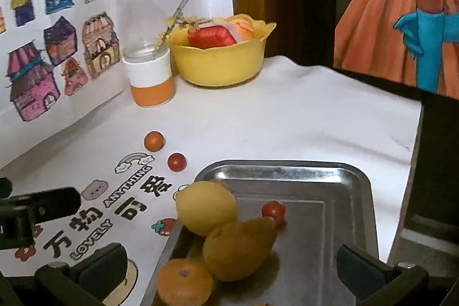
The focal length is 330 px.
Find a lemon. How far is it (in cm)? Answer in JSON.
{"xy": [206, 208], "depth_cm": 30.9}
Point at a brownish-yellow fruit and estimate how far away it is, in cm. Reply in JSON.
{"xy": [239, 249], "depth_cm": 27.0}
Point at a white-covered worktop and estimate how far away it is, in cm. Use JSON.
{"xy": [272, 112], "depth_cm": 52.9}
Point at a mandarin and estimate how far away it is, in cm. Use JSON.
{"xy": [185, 284], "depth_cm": 25.6}
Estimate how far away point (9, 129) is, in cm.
39.0
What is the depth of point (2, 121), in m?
0.377
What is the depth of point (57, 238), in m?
0.344
